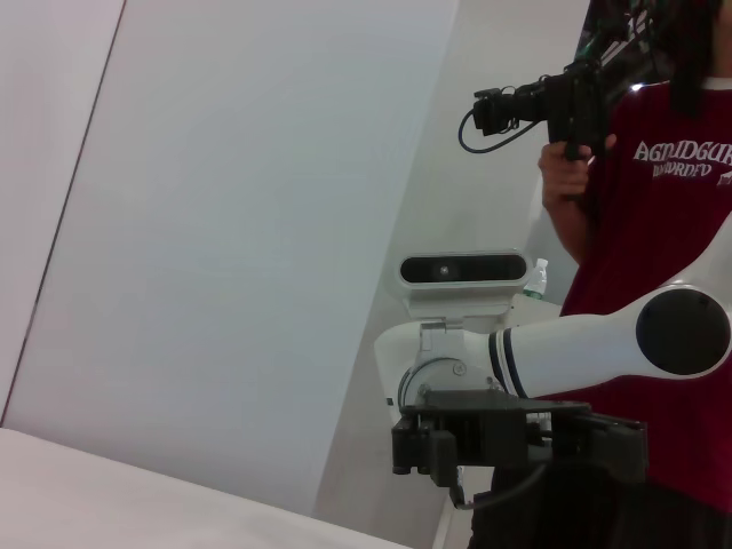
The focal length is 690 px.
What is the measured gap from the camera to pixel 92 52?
80.4 centimetres

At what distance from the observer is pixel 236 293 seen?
34.41 inches

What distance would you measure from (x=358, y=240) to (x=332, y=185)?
77mm

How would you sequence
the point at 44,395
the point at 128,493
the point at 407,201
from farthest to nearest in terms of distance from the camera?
the point at 407,201 > the point at 44,395 > the point at 128,493

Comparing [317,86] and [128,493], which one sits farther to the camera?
[317,86]

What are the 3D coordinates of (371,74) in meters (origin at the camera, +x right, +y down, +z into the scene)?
(0.016, -0.258, 0.885)

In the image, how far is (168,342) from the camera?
866mm

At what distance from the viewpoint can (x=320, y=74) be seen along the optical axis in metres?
0.877

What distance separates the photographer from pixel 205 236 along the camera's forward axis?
868 mm

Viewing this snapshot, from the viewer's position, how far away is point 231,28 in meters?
0.862

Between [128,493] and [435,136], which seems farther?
[435,136]

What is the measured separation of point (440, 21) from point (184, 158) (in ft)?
1.208

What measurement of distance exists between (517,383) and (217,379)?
420mm

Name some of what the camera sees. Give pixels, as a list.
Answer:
- red shirt [657,228]

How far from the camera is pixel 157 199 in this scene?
861mm

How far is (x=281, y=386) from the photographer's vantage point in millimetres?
884

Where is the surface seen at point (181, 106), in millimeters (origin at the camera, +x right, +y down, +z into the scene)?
(-217, -211, 859)

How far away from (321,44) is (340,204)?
0.201 metres
